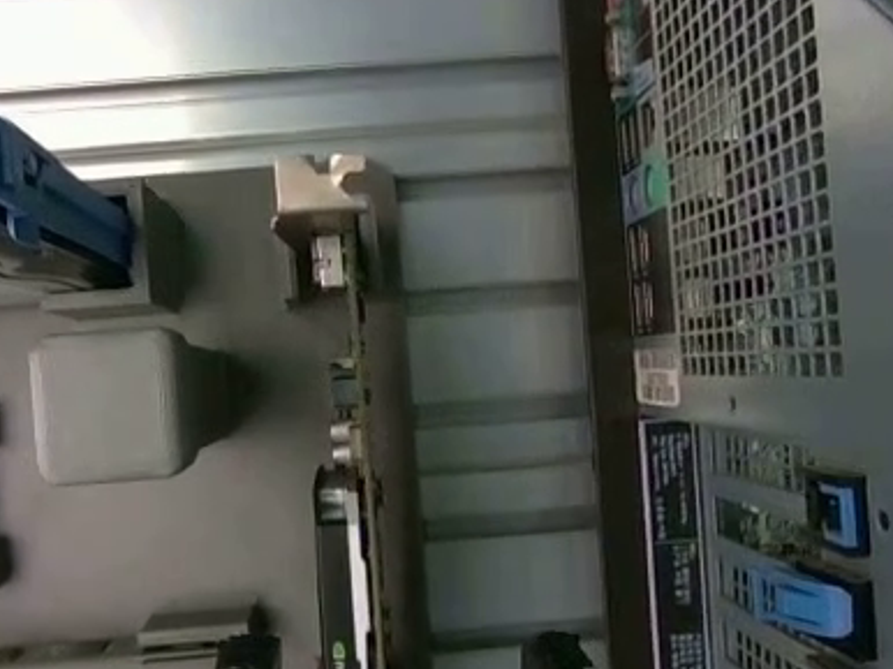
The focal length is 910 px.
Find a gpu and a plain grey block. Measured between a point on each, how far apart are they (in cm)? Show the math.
Gpu: at (352, 628), depth ~ 23.9 cm
Plain grey block: at (109, 403), depth ~ 17.3 cm
Difference across the image ~ 7.5 cm
Depth difference = 23.9 - 17.3 = 6.6 cm
Distance = sqrt(difference across the image**2 + depth difference**2) = sqrt(7.5**2 + 6.6**2) = 10.0 cm
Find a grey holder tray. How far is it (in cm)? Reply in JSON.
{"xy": [93, 568], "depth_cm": 31.5}
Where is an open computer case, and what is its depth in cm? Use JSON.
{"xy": [764, 165], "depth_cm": 20.5}
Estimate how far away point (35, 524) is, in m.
0.314
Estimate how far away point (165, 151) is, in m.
0.318
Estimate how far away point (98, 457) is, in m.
0.173
